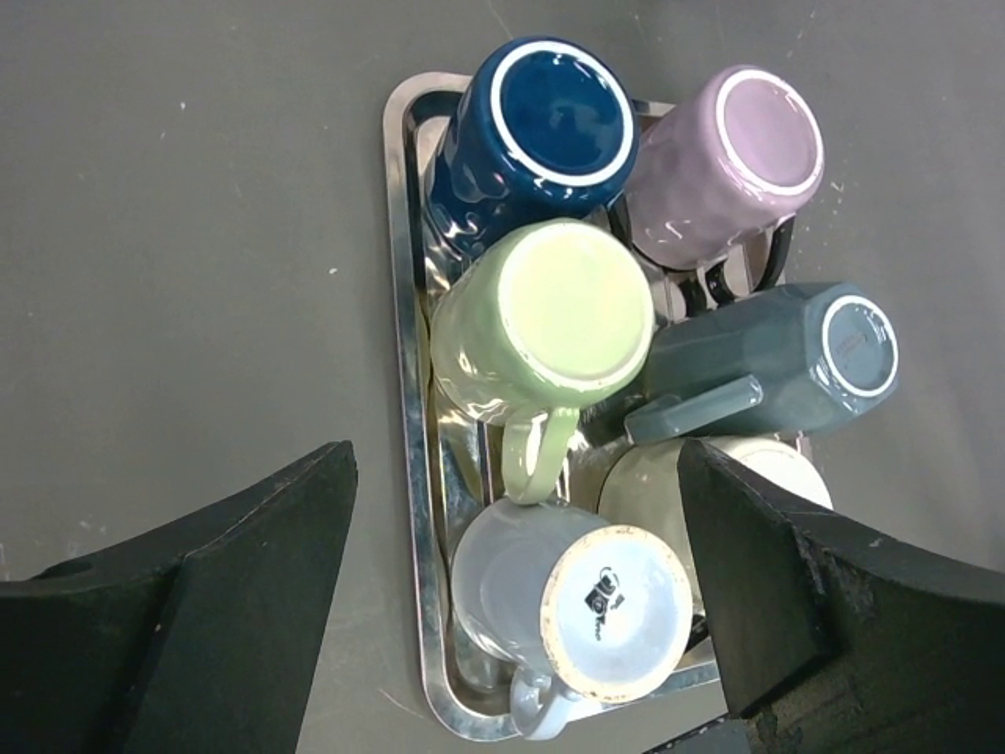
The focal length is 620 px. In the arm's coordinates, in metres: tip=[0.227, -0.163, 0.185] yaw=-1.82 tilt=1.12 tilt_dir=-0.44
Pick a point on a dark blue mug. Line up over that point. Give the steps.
Dark blue mug: at (539, 145)
Where the gripper would land: (392, 485)
Error right in the picture ≈ 0.041 m
Error up in the picture ≈ 0.143 m
Picture right, in the arm's axes = (cos(yaw), sin(yaw)) = (cos(-1.82), sin(-1.82)) = (-0.247, -0.969)
Picture up, in the arm's axes = (-sin(yaw), cos(yaw)) = (0.969, -0.247)
Move = error right × picture right + error up × picture up = 0.041 × (-0.247, -0.969) + 0.143 × (0.969, -0.247) = (0.128, -0.075) m
New position = tip + move = (0.227, -0.163) + (0.128, -0.075) = (0.355, -0.238) m
Distance to move = √(0.128² + (-0.075)²) = 0.148 m
Lined up before moving (within 0.02 m)? 0.148 ≥ 0.02, so no
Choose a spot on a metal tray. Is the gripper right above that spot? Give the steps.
Metal tray: at (451, 448)
Where the gripper would land: (392, 485)
Error right in the picture ≈ 0.029 m
Error up in the picture ≈ 0.019 m
Picture right, in the arm's axes = (cos(yaw), sin(yaw)) = (cos(-1.82), sin(-1.82)) = (-0.247, -0.969)
Picture up, in the arm's axes = (-sin(yaw), cos(yaw)) = (0.969, -0.247)
Move = error right × picture right + error up × picture up = 0.029 × (-0.247, -0.969) + 0.019 × (0.969, -0.247) = (0.011, -0.033) m
New position = tip + move = (0.227, -0.163) + (0.011, -0.033) = (0.238, -0.196) m
Distance to move = √(0.011² + (-0.033)²) = 0.035 m
Lined up (within 0.02 m)? 0.035 ≥ 0.02, so no
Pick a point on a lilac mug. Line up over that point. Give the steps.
Lilac mug: at (727, 165)
Where the gripper would land: (392, 485)
Error right in the picture ≈ 0.141 m
Error up in the picture ≈ 0.154 m
Picture right, in the arm's axes = (cos(yaw), sin(yaw)) = (cos(-1.82), sin(-1.82)) = (-0.247, -0.969)
Picture up, in the arm's axes = (-sin(yaw), cos(yaw)) = (0.969, -0.247)
Move = error right × picture right + error up × picture up = 0.141 × (-0.247, -0.969) + 0.154 × (0.969, -0.247) = (0.114, -0.175) m
New position = tip + move = (0.227, -0.163) + (0.114, -0.175) = (0.341, -0.338) m
Distance to move = √(0.114² + (-0.175)²) = 0.209 m
Lined up before moving (within 0.02 m)? 0.209 ≥ 0.02, so no
